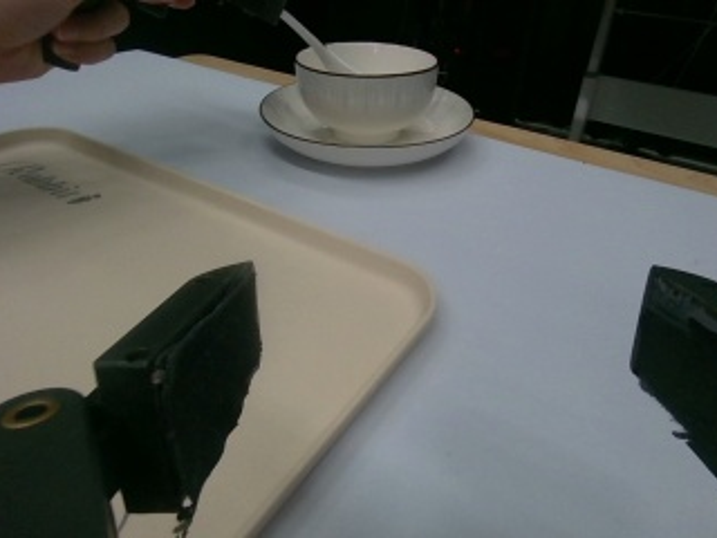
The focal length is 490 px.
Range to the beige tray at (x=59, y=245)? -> Roughly 0.298 m.
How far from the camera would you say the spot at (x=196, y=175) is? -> Roughly 0.378 m.
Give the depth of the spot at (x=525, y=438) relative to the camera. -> Roughly 0.192 m.
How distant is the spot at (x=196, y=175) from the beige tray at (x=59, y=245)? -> Roughly 0.111 m.
